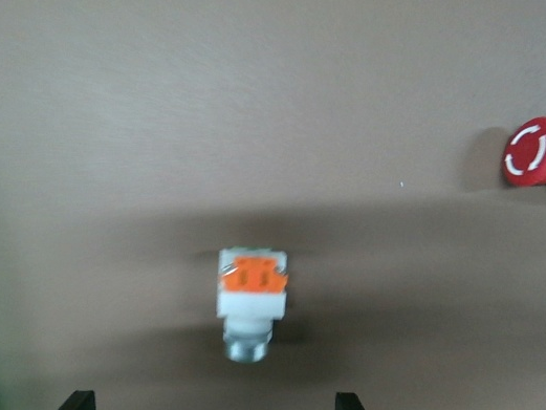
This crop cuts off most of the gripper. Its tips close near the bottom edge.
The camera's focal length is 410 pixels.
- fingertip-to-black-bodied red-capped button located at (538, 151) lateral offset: 0.168 m to the right
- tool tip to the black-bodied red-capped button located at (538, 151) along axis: 0.060 m
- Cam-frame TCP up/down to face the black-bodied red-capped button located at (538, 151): Up
